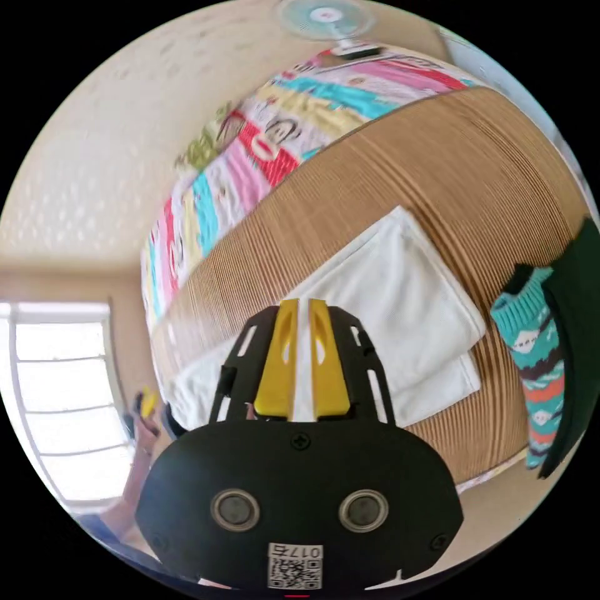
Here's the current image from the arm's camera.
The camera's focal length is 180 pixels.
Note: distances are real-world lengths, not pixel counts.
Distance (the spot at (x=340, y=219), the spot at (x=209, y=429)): 33 cm
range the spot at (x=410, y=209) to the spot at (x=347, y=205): 11 cm
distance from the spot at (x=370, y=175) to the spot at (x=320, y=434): 37 cm
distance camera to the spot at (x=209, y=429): 5 cm
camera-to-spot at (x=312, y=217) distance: 32 cm
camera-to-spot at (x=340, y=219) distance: 29 cm
